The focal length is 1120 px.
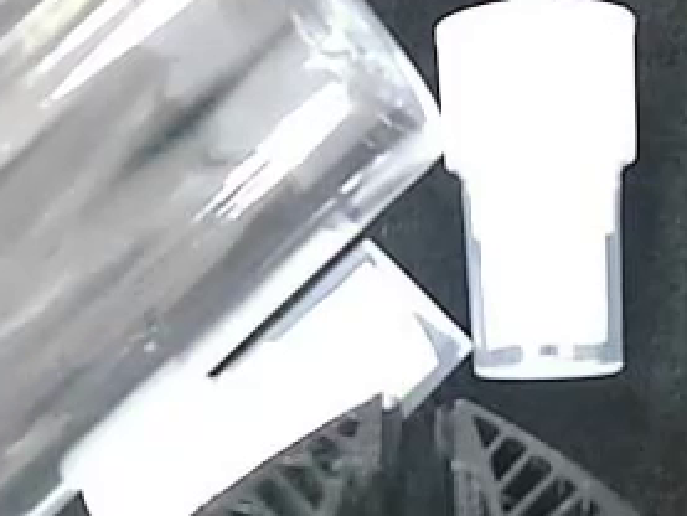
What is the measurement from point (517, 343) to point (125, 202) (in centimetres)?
4.9

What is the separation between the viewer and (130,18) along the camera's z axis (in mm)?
139

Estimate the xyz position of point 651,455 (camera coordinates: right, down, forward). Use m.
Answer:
(0.038, 0.025, 0.136)

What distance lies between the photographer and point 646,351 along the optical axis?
0.451 ft

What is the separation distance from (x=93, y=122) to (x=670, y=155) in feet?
0.232

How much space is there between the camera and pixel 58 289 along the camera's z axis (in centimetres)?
13.8

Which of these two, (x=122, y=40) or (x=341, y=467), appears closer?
(x=341, y=467)

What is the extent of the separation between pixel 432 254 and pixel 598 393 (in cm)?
2.7

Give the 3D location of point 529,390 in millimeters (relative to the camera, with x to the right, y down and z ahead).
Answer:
(23, 17, 138)

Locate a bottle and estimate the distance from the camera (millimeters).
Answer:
[28,259], 138 millimeters

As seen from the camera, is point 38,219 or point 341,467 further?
point 38,219

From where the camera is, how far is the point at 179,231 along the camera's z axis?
13.7cm

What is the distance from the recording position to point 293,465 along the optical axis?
0.118 m

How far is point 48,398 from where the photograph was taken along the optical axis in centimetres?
13.9

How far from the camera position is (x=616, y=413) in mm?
137

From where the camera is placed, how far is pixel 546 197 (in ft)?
0.415

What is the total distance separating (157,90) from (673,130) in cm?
6.4
